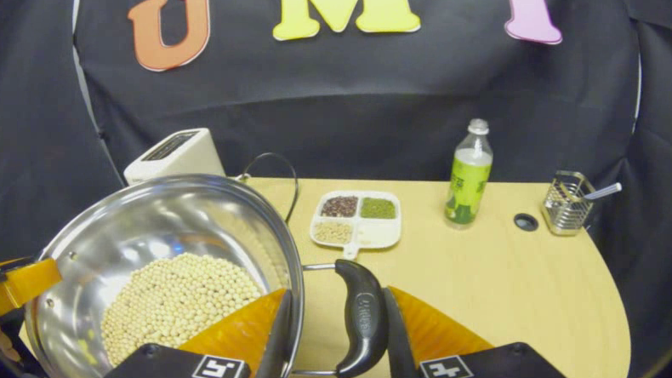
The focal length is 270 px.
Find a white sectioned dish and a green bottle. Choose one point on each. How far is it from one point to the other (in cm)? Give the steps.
White sectioned dish: at (377, 231), depth ≈ 46.3 cm
Green bottle: at (471, 165), depth ≈ 38.3 cm
Offset across the image ≈ 18.7 cm
Depth offset = 46.3 - 38.3 = 8.0 cm
Straight-line distance = sqrt(offset across the image^2 + depth offset^2) = sqrt(18.7^2 + 8.0^2) = 20.3 cm
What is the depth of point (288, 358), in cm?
9.7
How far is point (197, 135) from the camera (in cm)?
53.5
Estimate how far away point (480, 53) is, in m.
0.51
